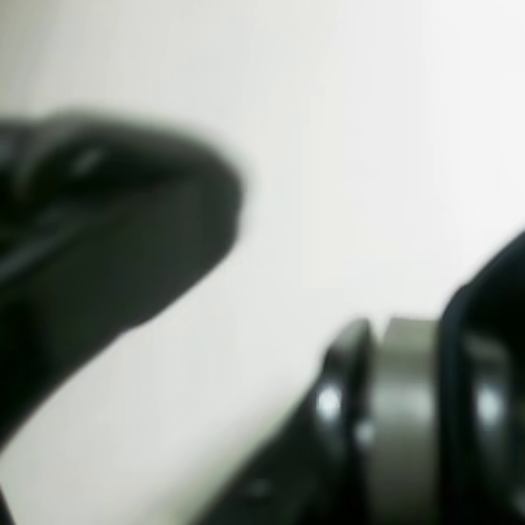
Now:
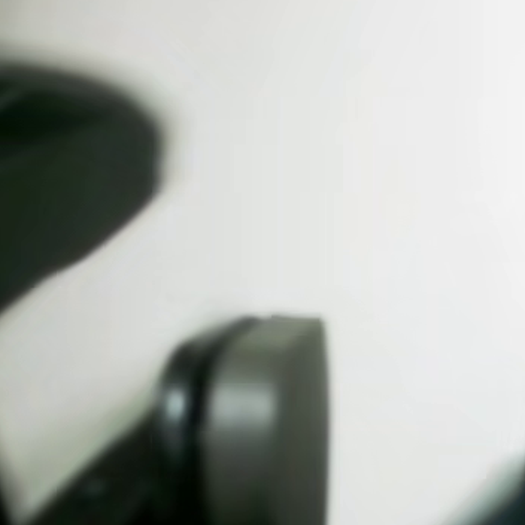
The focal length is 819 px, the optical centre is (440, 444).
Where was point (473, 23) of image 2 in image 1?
[388, 96]
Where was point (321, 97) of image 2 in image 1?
[266, 174]
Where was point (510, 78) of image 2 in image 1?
[422, 137]
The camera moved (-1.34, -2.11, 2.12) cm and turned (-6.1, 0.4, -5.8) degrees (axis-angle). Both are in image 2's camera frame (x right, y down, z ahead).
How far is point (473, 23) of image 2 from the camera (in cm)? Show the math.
Match in image 1: (388, 96)
Lens distortion: small
Corrected for the turn = (388, 96) rotated by (6.1, -0.4, 5.8) degrees = (421, -16)
Shift in x = 421 - 473 = -52 px
Pixels from centre = 421 - 440 = -19 px
Depth = (focal length · move right - pixels from centre · move ahead) / shift = (819 · (-1.34) - (-19) · 2.12) / (-52) = (-1097.46 - (-40.28)) / (-52) = -1057.18 / (-52) = 20.3 cm
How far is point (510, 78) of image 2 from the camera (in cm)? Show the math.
Match in image 1: (422, 137)
Lens distortion: small
Corrected for the turn = (422, 137) rotated by (6.1, -0.4, 5.8) degrees = (452, 33)
Shift in x = 452 - 510 = -58 px
Pixels from centre = 452 - 440 = 12 px
Depth = (focal length · move right - pixels from centre · move ahead) / shift = (819 · (-1.34) - 12 · 2.12) / (-58) = (-1097.46 - 25.44) / (-58) = -1122.9 / (-58) = 19.4 cm
